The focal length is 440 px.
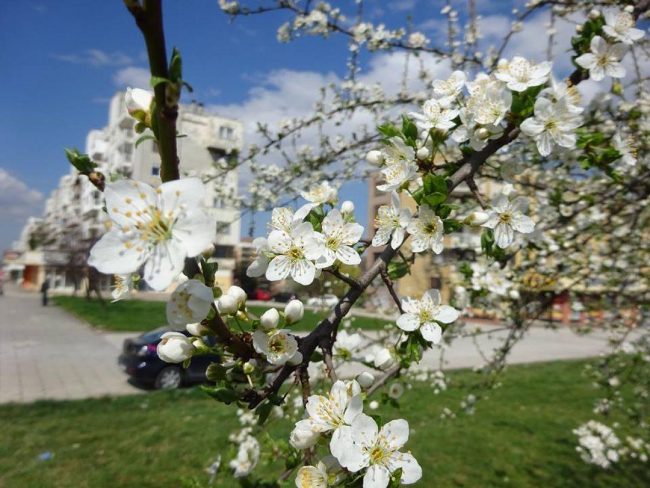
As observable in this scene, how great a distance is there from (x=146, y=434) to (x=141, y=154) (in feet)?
13.5

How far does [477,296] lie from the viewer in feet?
8.14

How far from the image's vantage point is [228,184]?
625 cm

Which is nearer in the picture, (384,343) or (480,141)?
(480,141)

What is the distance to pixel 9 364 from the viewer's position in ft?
28.9

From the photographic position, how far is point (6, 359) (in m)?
9.24

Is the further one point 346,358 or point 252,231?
point 252,231

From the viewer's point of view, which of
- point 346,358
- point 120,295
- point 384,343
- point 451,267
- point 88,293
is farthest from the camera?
point 88,293

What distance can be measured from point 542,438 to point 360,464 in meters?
6.11

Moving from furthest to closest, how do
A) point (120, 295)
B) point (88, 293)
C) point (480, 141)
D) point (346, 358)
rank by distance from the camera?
point (88, 293), point (346, 358), point (480, 141), point (120, 295)

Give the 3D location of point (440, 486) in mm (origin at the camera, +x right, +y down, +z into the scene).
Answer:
(1134, 2365, 4293)

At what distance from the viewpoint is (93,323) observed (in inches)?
595

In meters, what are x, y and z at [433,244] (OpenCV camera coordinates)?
(0.28, 0.00, 1.12)

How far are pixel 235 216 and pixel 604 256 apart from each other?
3570mm

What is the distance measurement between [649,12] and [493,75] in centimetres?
226

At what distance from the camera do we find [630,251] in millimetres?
3863

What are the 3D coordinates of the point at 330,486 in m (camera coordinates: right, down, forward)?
(0.01, 0.47, 0.85)

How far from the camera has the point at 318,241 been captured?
97cm

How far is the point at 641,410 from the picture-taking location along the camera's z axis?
15.6ft

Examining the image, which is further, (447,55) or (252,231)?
(252,231)

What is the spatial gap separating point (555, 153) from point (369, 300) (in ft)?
9.75

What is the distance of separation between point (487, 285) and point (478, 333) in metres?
1.25

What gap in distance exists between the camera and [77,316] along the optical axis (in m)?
17.7
